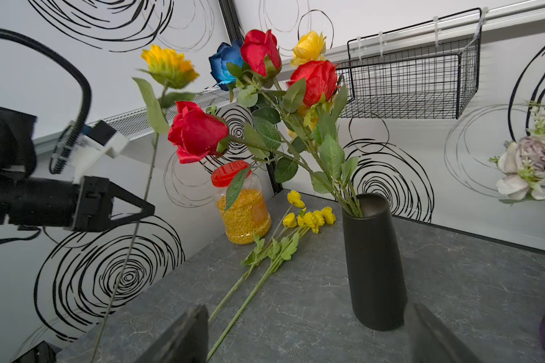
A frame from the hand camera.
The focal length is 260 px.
Determine the axial distance between the fingertips and the black vase at x=372, y=246.
Options: 16.7 inches | 9.1 inches
Answer: 9.1 inches
Is the black vase at x=372, y=246 sitting left or right of the fingertips?
Options: left | right
Answer: right
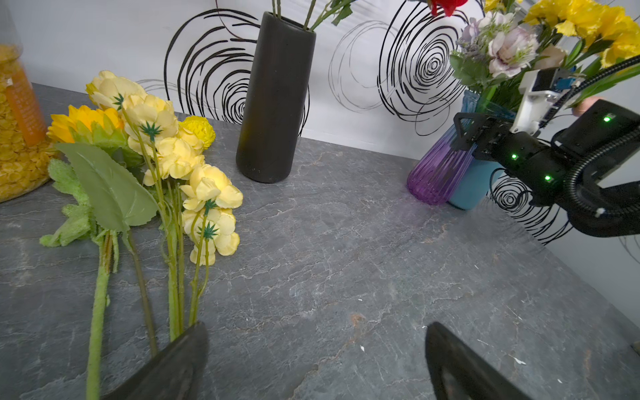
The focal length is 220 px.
Determine the axial distance between the fingertips and the yellow carnation at x=196, y=124.
Options: 3.5 inches | 6.6 inches | 12.5 inches
Answer: 12.5 inches
Is the yellow carnation at x=196, y=124 sitting left or right of the fingertips?
Options: right | left
Answer: left
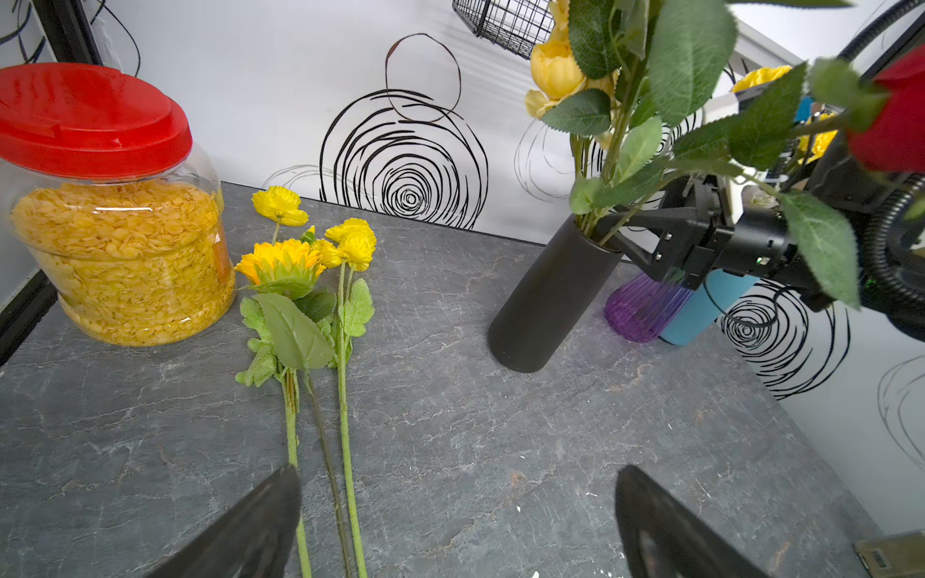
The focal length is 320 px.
Determine the axial distance between the fingertips and the black vase at x=557, y=290.
Options: 5.4 inches | 10.7 inches
Answer: 10.7 inches
Is the black vase at x=557, y=290 sitting left or right of the fingertips?
Options: right | left
Answer: right
